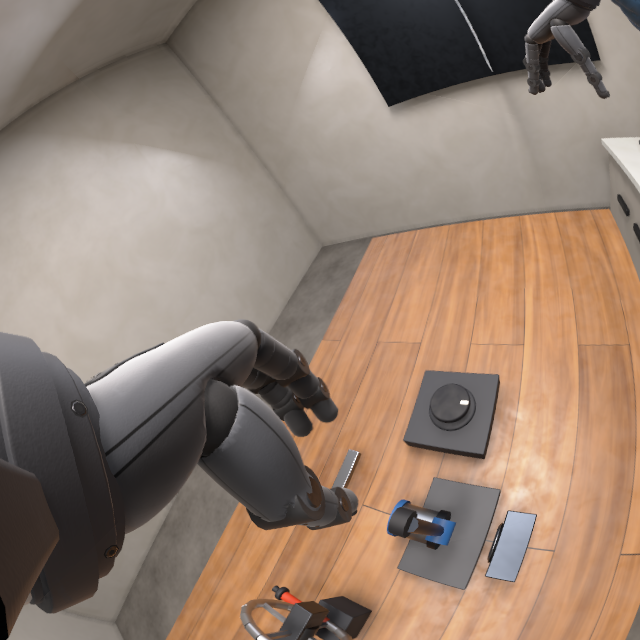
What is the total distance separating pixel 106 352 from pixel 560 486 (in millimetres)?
2280

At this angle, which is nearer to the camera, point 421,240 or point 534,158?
point 421,240

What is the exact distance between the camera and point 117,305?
5.636ft

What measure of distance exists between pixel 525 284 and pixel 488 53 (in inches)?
62.55

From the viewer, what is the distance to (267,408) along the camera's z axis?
9.2cm

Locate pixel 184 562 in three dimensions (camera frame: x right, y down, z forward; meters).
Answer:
(-0.950, 1.700, 1.457)

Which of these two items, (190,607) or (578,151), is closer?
(190,607)

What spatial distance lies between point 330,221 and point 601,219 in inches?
100.84

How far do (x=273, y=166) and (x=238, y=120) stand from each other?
0.59 metres

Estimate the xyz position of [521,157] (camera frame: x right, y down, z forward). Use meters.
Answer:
(1.439, -1.161, 1.575)

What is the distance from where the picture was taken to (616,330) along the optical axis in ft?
1.48

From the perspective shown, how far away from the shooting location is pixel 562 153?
1.36 m

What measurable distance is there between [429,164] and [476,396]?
205.7 cm

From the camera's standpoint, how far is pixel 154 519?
5.764 ft

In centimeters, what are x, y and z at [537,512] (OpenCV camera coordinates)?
(39.6, 35.1, 36.2)

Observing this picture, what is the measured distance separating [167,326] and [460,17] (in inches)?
112.14

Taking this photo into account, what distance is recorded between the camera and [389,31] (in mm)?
1206

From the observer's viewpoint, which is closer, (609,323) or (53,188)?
(609,323)

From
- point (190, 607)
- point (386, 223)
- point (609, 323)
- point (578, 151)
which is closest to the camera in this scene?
point (609, 323)

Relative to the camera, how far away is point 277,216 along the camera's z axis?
9.262ft

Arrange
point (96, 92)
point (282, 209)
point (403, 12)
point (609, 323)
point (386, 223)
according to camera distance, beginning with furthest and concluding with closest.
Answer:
point (282, 209)
point (386, 223)
point (96, 92)
point (403, 12)
point (609, 323)

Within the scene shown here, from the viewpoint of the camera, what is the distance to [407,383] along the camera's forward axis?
725mm

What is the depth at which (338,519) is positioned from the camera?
11.2cm
